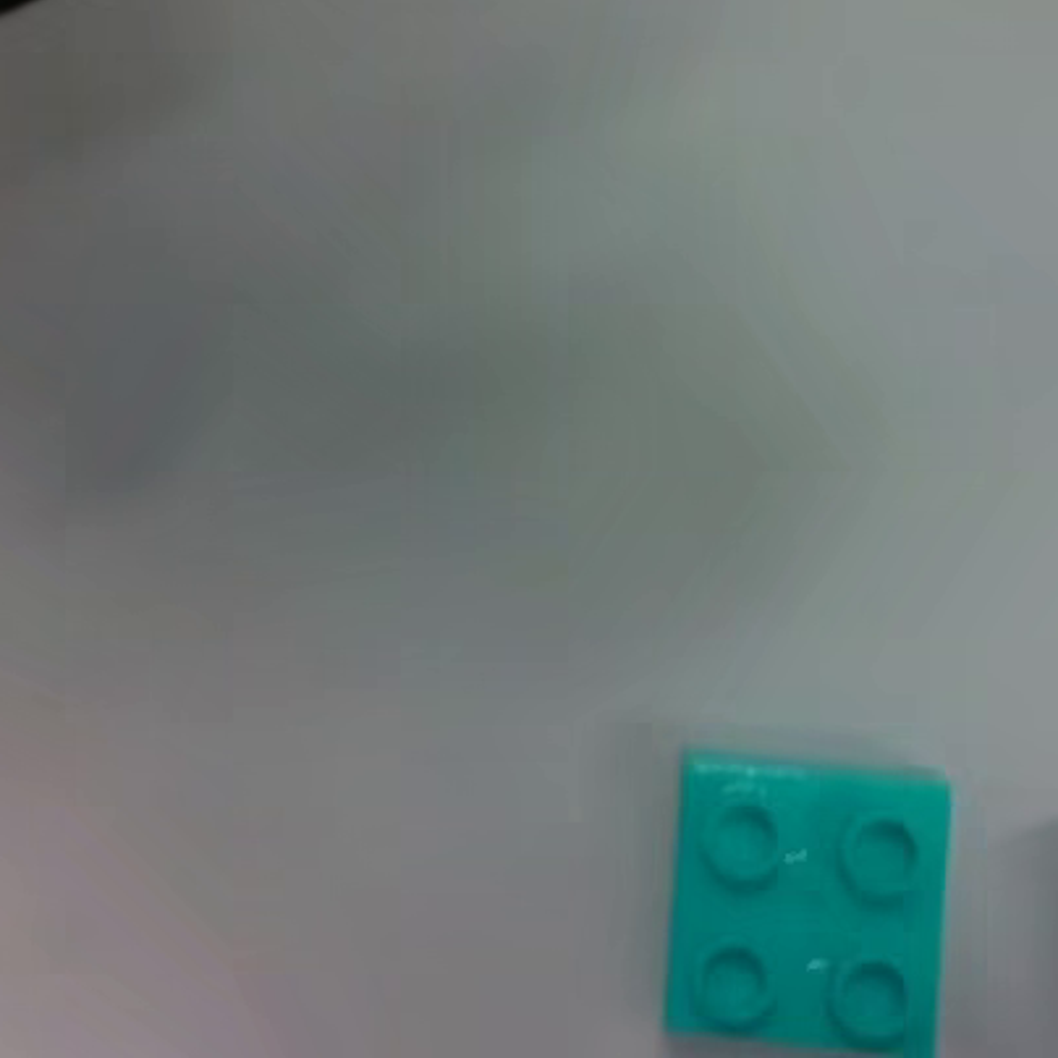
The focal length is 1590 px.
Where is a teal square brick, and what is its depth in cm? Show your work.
Position in the image: (810, 868)
Edges: (673, 895), (944, 914)
Apparent size = sqrt((944 - 673)^2 + (914 - 895)^2) = 272 px
Actual size ≈ 3.1 cm
Distance = focal length * actual size / apparent size = 1590 * 3.1 / 272 = 18.1 cm
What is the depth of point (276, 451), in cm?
20.3
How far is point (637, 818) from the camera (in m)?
0.194
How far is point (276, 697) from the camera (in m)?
0.200
